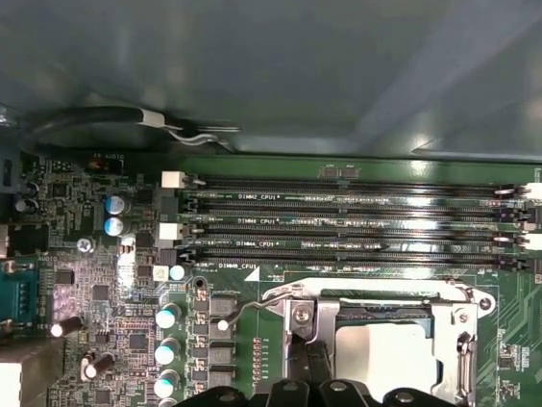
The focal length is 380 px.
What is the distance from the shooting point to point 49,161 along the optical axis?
0.168m

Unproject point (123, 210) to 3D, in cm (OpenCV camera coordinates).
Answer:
(-6.1, 0.3, 16.0)

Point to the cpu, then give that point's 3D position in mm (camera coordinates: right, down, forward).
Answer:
(389, 350), at (50, 62, 157)

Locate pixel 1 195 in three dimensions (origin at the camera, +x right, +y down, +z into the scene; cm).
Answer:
(-11.1, -0.3, 15.9)

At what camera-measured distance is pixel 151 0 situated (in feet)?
0.203

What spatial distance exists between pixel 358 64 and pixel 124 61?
0.168 ft

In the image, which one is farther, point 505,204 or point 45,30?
point 505,204

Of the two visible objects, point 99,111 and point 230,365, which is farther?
point 230,365

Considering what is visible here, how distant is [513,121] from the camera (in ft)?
0.357

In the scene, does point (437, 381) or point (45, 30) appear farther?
point (437, 381)

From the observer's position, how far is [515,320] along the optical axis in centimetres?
16.5

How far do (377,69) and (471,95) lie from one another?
28 mm

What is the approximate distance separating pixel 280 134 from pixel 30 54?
82 millimetres

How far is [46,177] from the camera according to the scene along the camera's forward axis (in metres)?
0.168

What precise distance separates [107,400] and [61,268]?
0.060 metres

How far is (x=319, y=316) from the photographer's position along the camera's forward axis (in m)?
0.158

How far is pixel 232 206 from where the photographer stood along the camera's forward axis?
0.165 m

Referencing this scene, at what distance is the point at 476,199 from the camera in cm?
16.4

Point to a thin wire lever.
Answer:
(255, 303)
